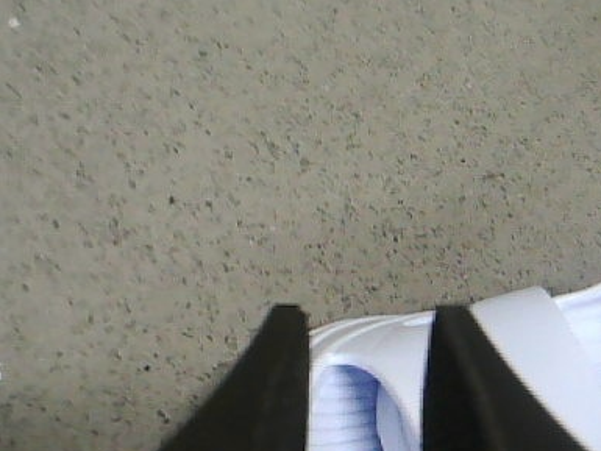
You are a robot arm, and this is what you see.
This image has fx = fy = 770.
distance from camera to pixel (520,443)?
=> 7.9 cm
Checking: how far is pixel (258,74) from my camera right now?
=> 35.1 cm
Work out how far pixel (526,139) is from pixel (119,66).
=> 22.3 cm
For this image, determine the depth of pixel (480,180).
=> 38.2 cm
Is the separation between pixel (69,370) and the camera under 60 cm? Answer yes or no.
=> Yes
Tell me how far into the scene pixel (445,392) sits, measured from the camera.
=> 9.2 cm
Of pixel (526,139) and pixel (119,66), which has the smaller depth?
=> Pixel (119,66)
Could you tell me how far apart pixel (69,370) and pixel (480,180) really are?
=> 21.7 cm
